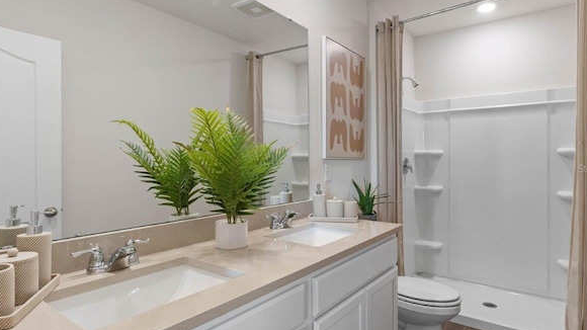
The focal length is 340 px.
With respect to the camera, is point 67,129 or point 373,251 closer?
point 67,129

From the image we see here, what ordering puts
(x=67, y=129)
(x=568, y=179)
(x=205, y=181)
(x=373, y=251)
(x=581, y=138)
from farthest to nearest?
(x=568, y=179), (x=581, y=138), (x=373, y=251), (x=205, y=181), (x=67, y=129)

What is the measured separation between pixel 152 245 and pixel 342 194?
1.44 metres

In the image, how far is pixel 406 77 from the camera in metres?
3.06

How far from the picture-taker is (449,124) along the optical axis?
10.4 ft

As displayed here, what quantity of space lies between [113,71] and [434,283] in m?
2.03

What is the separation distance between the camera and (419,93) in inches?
134

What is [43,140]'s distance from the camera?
98cm

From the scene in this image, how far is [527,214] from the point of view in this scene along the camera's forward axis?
9.22ft

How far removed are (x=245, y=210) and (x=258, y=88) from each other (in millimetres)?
688

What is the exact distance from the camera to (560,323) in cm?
222

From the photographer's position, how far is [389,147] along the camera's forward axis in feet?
8.21

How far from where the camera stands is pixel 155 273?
1064 millimetres

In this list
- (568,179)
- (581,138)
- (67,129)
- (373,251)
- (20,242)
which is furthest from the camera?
(568,179)

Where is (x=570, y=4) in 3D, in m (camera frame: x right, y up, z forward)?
(2.24, 1.30, 2.68)

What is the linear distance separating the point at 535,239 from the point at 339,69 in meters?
2.20

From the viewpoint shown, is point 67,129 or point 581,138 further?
point 581,138

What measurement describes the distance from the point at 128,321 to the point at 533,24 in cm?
356

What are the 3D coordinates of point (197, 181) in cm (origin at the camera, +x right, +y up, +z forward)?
(-37, -6, 130)

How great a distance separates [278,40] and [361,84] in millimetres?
959

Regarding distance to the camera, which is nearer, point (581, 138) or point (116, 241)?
point (116, 241)

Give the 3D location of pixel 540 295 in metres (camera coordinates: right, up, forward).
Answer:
(2.04, -1.07, 2.71)

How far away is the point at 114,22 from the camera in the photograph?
3.77 ft
